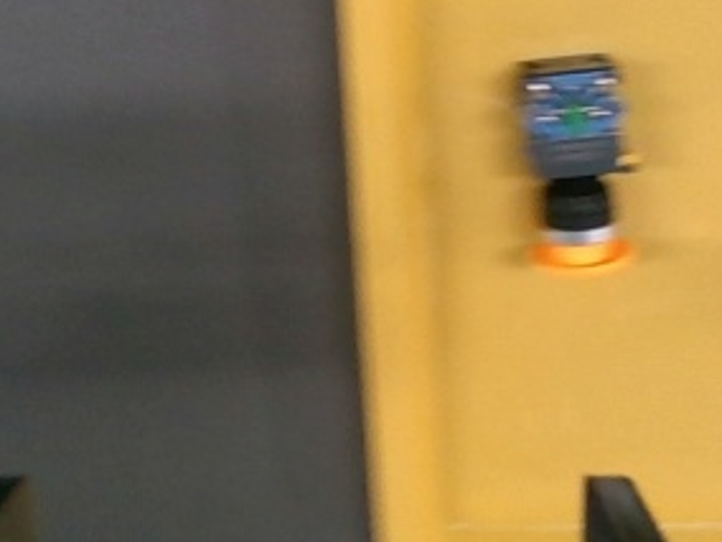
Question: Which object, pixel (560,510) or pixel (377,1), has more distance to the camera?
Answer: pixel (560,510)

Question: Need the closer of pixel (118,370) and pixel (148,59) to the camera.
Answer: pixel (148,59)

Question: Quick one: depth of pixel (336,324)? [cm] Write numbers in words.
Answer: forty-two centimetres

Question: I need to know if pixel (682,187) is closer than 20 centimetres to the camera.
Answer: no

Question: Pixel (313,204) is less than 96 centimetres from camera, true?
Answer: yes

